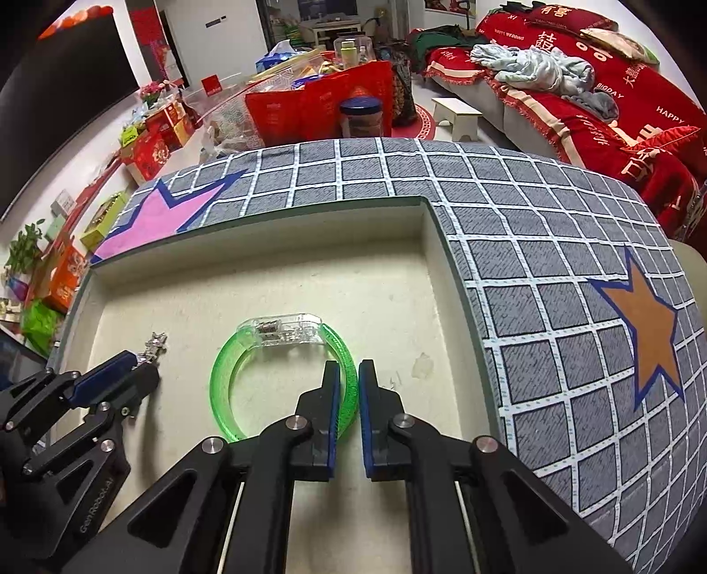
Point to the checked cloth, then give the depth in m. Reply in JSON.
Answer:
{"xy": [530, 247], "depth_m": 0.166}

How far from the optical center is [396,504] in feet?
0.326

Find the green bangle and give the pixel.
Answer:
(283, 380)

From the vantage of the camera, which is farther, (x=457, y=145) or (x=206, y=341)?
(x=457, y=145)

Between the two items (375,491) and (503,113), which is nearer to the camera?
(375,491)

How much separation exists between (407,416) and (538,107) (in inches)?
50.15

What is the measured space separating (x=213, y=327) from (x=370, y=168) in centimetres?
19.2

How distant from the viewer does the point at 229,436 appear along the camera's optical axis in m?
0.116

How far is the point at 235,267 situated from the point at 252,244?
0.074 ft

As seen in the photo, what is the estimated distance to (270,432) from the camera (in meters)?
0.069

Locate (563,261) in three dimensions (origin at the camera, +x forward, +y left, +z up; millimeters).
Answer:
(157, -167, 31)

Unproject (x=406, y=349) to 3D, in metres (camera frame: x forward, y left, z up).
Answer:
(0.139, -0.032, -0.025)

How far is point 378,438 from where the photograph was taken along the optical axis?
0.069 metres

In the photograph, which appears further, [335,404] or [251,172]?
[251,172]

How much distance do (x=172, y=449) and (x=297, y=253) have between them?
0.485 feet

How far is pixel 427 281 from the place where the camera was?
6.26 inches

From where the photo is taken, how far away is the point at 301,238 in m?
0.166

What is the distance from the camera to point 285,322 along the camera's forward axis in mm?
138

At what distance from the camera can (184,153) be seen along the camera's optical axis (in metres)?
1.659
